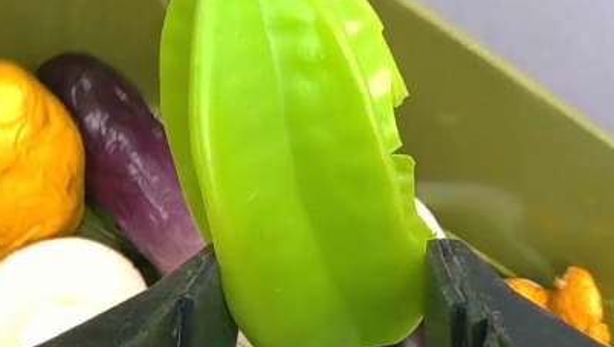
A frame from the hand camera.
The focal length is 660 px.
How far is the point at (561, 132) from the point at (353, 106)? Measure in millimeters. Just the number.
150
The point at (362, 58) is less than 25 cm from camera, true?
Yes
